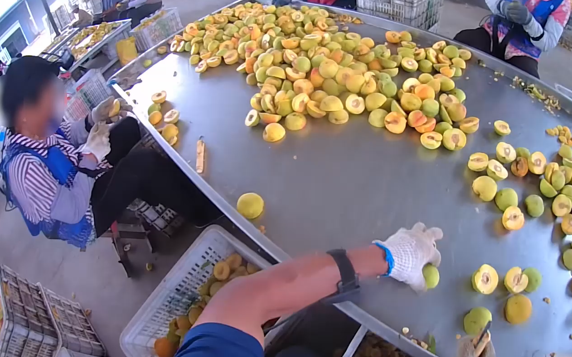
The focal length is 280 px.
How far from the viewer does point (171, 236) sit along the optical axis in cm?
117.5

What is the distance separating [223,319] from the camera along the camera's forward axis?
11.19 inches

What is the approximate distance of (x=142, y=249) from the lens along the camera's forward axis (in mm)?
1171

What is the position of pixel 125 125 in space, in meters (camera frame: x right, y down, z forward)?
(-0.733, -0.231, 1.087)

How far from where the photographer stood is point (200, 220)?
1187 mm

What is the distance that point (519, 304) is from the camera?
37.3 cm

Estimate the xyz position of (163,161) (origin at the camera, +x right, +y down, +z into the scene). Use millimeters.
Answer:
(-473, -63, 996)

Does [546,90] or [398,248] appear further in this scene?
[546,90]

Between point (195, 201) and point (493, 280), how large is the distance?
42.29 inches

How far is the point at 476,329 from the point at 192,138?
0.94 metres

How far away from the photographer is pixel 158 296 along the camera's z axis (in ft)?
2.43

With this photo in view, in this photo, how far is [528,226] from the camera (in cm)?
48.7

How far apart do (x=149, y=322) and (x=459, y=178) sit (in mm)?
1009

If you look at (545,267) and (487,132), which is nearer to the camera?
(545,267)

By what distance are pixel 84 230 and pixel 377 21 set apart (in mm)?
1569

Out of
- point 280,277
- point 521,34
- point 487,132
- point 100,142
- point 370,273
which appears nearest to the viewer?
point 280,277

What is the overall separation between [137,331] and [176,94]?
932 mm

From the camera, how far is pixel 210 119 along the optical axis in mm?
950

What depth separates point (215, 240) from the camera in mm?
863

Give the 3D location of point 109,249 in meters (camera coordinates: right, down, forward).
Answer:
(-0.931, 0.359, 1.197)

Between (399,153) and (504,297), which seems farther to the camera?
(399,153)

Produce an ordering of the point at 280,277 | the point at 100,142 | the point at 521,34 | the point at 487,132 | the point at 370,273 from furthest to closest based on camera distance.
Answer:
the point at 521,34
the point at 100,142
the point at 487,132
the point at 370,273
the point at 280,277

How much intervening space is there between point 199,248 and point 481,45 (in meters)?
1.63
